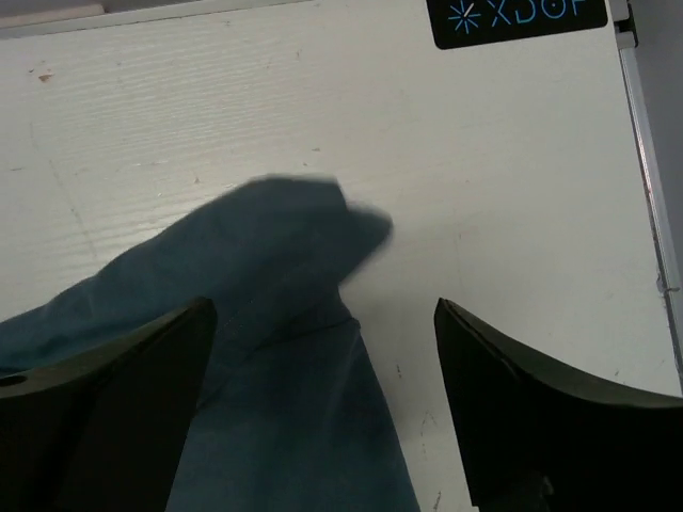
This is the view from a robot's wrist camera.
How far is pixel (466,128) to pixel (238,403)?
(1) 28 cm (2) 39 cm (3) 20 cm
3

How far is pixel (497,98) to pixel (545,308)?
(1) 3 cm (2) 13 cm (3) 2 cm (4) 7 cm
2

How far is pixel (52,88) away from pixel (226,463)?
(1) 87 cm (2) 21 cm (3) 11 cm (4) 43 cm
2

